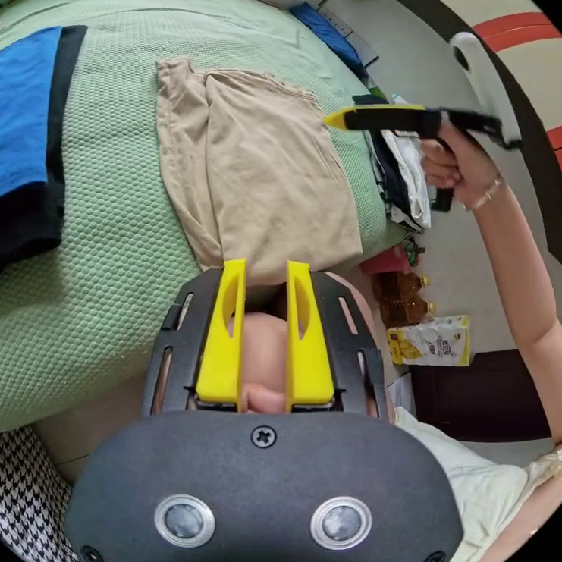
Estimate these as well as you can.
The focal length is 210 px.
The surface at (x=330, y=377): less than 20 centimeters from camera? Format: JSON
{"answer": true}
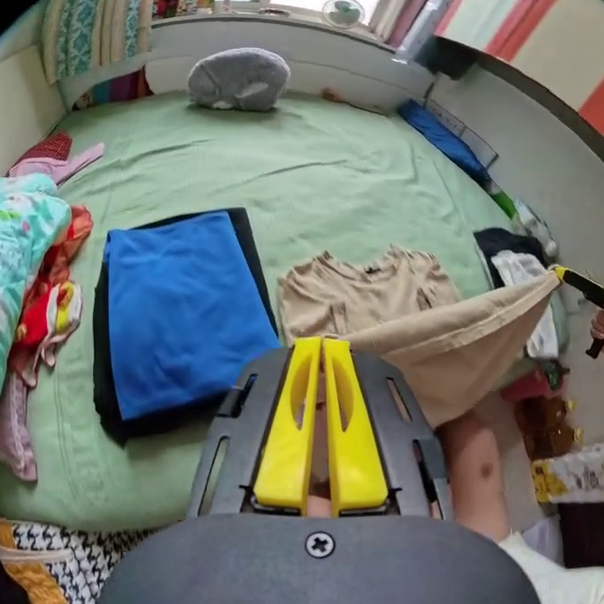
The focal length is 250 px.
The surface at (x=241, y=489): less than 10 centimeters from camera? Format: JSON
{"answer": true}
